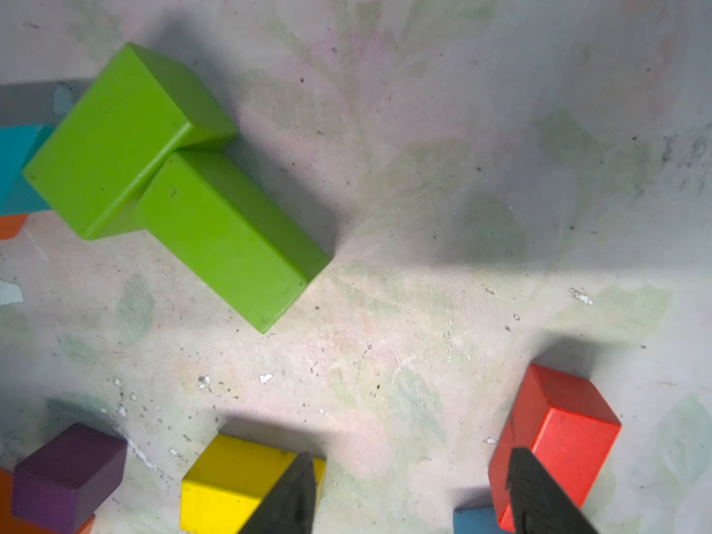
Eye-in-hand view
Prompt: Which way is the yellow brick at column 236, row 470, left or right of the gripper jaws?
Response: Left.

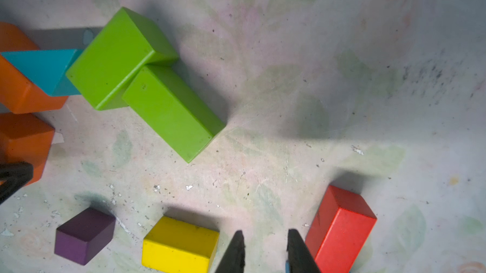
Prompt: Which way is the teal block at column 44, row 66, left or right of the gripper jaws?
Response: Left.

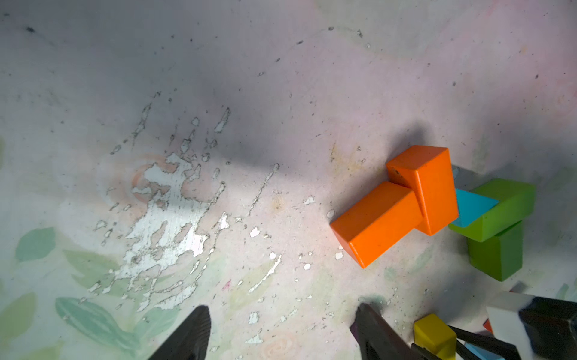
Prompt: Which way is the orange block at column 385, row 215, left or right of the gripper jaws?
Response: Right.

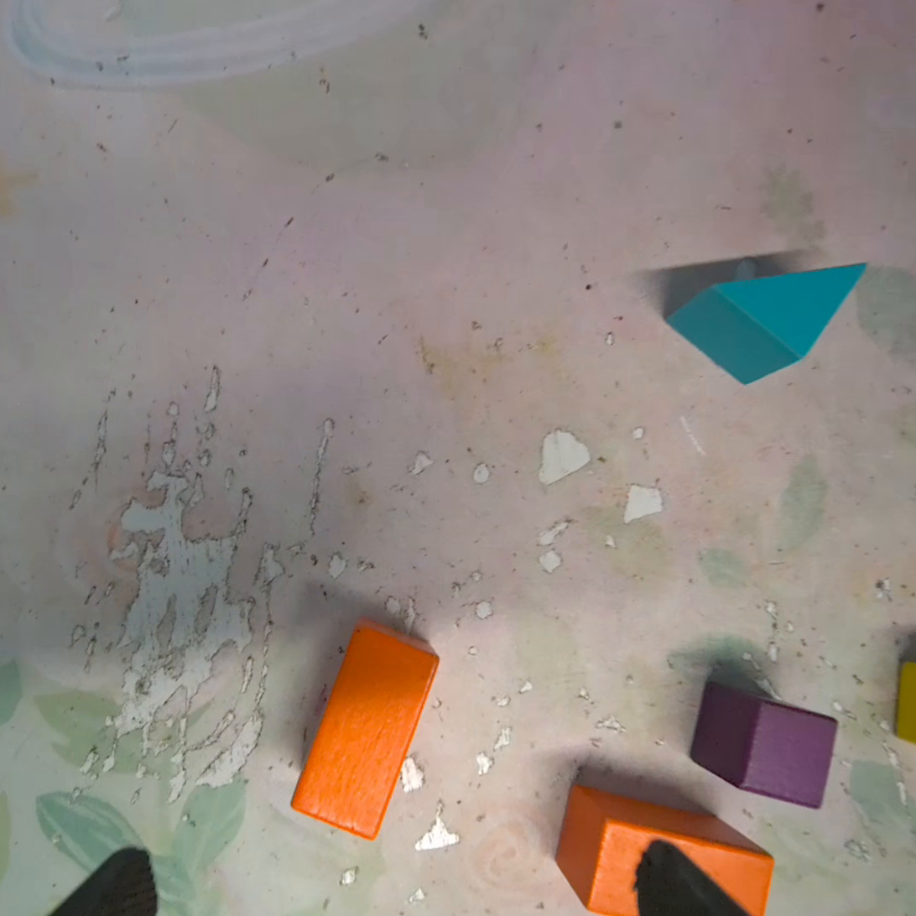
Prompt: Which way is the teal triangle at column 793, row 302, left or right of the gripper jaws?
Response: Right.

